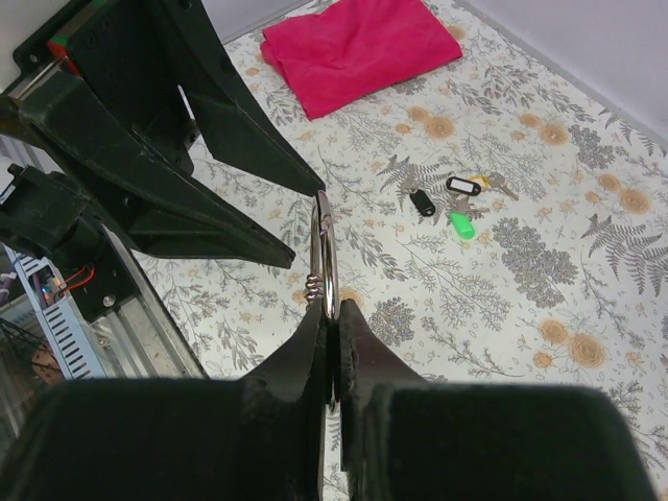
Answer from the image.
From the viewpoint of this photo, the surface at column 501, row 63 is 68 centimeters away.
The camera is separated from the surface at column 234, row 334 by 49 centimeters.
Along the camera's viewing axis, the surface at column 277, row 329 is 49 centimeters out.
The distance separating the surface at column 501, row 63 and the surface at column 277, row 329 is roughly 57 centimeters.
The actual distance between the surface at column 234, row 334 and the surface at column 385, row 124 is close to 38 centimeters.
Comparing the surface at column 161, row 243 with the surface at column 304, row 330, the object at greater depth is the surface at column 161, row 243.
